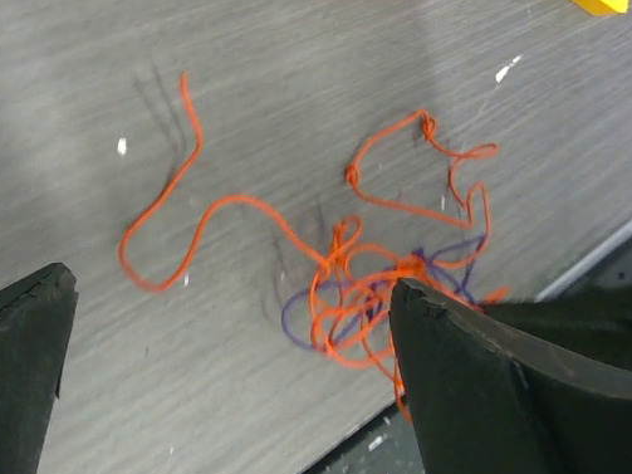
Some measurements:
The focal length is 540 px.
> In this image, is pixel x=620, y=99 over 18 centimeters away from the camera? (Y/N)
Y
